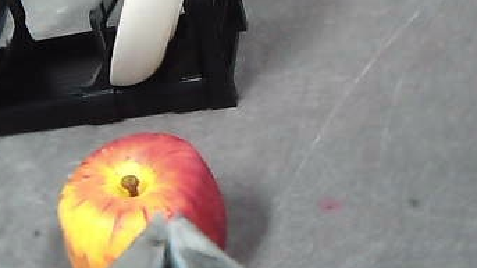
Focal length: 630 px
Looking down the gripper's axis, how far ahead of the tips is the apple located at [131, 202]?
approx. 104 mm
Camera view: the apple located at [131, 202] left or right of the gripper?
left
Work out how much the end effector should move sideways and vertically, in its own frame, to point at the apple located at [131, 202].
left 14 mm, then down 50 mm
